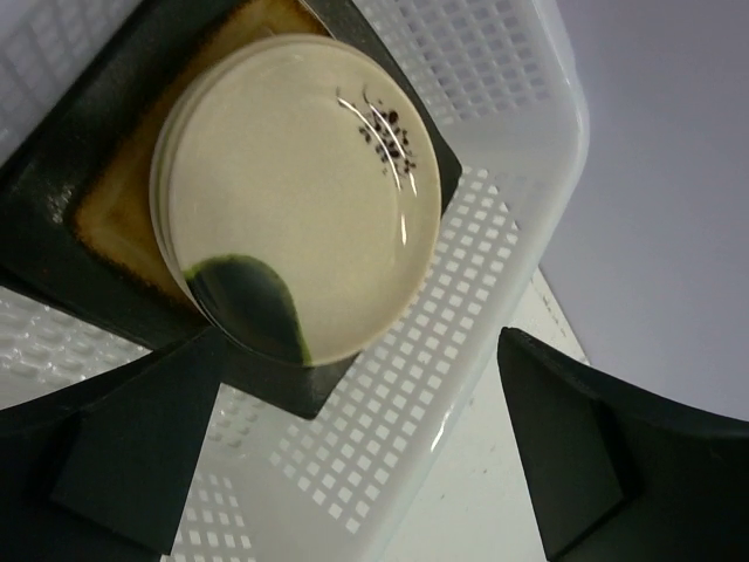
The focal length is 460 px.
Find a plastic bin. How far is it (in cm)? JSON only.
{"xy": [480, 293], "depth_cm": 29.0}
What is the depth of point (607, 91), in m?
0.275
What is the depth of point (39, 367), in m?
0.219
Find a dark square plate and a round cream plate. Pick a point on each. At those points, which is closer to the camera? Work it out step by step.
Dark square plate: at (71, 158), depth ~ 18.1 cm
Round cream plate: at (300, 199), depth ~ 21.7 cm
Comparison: 18.1 < 21.7
Answer: dark square plate
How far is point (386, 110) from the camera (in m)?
0.235
